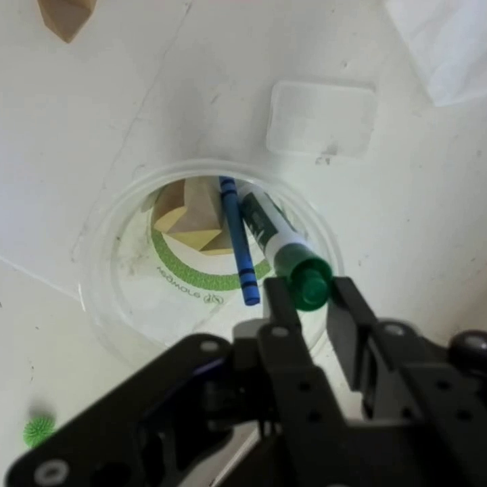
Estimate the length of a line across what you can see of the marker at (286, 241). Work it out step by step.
Actual size: about 1.6 cm
Edge pixels: (265, 255), (299, 234)
Size in the image = sqrt((299 - 265)^2 + (255 - 234)^2) = 40 px
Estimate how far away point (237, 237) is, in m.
0.238
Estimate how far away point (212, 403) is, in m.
0.117
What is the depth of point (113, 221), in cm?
29.4
